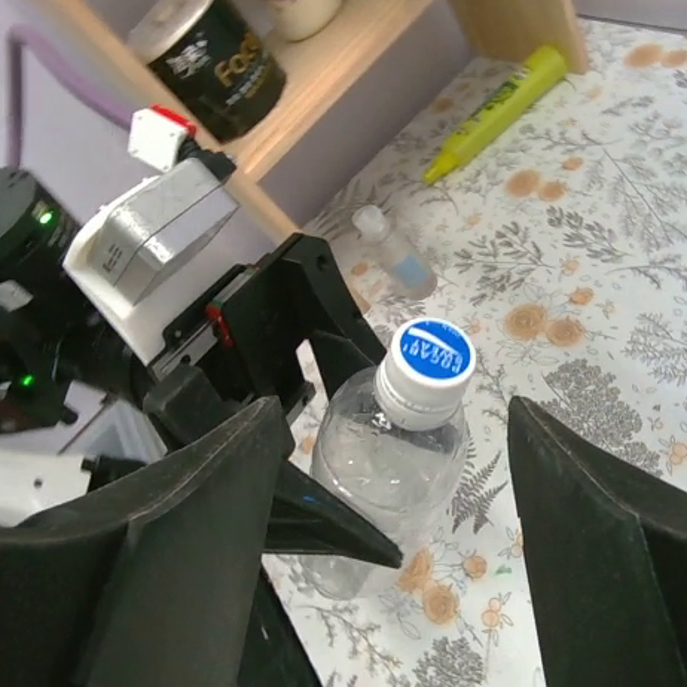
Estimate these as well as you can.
Prompt: How long is the bottle cap located at (423, 375) in centimeters? A rough figure will do. Number only.
Response: 4

Prompt: Edge to edge, how wide is the bottle cap located at (423, 375) in centimeters? A rough figure will do. Number only.
Response: 3

Prompt: Estimate the distance between the camera and the blue-labelled bottle located at (393, 430). Measure in centimeters. A rough figure will do. Number only.
Response: 21

